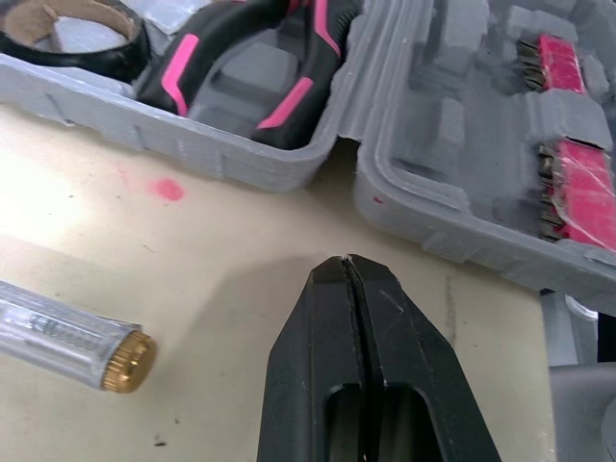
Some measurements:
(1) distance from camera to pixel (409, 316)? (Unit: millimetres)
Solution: 70
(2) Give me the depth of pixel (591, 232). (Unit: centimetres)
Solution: 11.2
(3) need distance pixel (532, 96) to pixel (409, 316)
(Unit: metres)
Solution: 0.127
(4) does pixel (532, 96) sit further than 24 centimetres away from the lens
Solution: no
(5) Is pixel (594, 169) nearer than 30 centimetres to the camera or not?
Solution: yes
